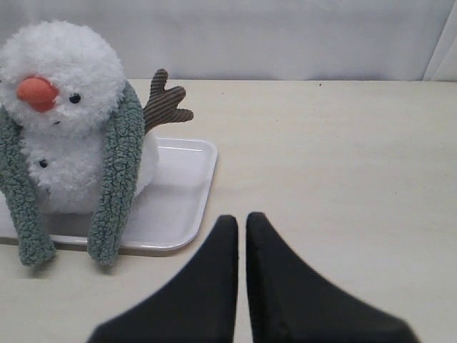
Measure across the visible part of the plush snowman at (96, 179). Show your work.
Physical size ≈ 20.3 cm
Endpoints: (96, 33), (96, 261)
Size in pixels = 261 - 33 = 228 px
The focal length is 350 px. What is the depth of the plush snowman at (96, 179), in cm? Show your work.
Distance = focal length · physical size / size in pixels = 350 · 20.3 / 228 = 31.2 cm
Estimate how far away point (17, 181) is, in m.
0.306
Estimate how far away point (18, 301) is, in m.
0.297
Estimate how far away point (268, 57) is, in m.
0.681
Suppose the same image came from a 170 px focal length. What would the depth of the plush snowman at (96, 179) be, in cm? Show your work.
Distance = focal length · physical size / size in pixels = 170 · 20.3 / 228 = 15.1 cm
